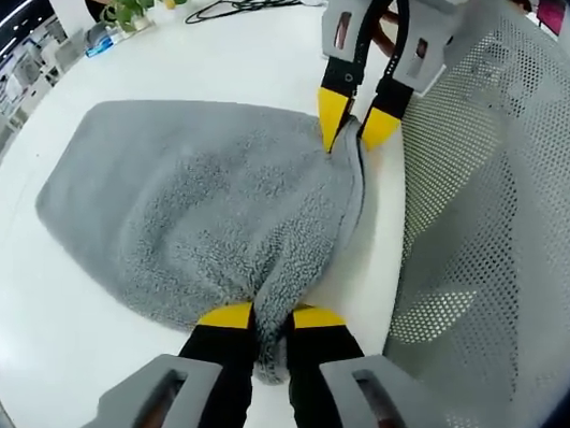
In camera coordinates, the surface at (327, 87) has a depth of 135 millimeters.
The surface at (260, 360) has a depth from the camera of 89 millimeters.
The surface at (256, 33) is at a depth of 289 millimeters.
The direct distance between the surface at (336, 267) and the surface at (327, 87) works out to 118 millimeters.
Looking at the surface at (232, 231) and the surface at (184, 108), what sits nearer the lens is the surface at (232, 231).
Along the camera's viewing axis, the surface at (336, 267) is 136 millimeters out.
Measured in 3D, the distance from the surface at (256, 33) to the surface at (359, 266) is 376 millimeters.
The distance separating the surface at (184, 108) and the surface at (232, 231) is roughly 145 millimeters.
